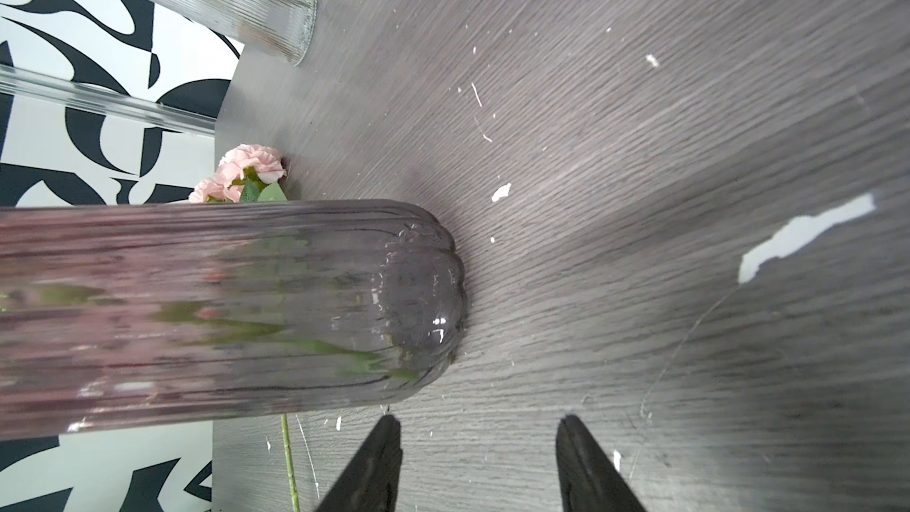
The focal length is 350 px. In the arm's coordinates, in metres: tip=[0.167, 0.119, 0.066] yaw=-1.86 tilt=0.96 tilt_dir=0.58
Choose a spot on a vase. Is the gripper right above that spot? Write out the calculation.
Vase: pixel (174, 312)
Where the gripper would land: (594, 380)
Error right in the picture ~ -0.102 m
Error up in the picture ~ 0.025 m
Picture right, in the arm's axes = (cos(yaw), sin(yaw)) = (cos(-1.86), sin(-1.86)) = (-0.285, -0.958)
Picture up, in the arm's axes = (-sin(yaw), cos(yaw)) = (0.958, -0.285)
Move = error right * picture right + error up * picture up = -0.102 * (-0.285, -0.958) + 0.025 * (0.958, -0.285) = (0.053, 0.091) m
Target = tip + move = (0.167, 0.119) + (0.053, 0.091) = (0.220, 0.210) m
Distance to move = sqrt(0.053**2 + 0.091**2) = 0.105 m
Lined up (within 0.02 m)? 0.105 >= 0.02, so no
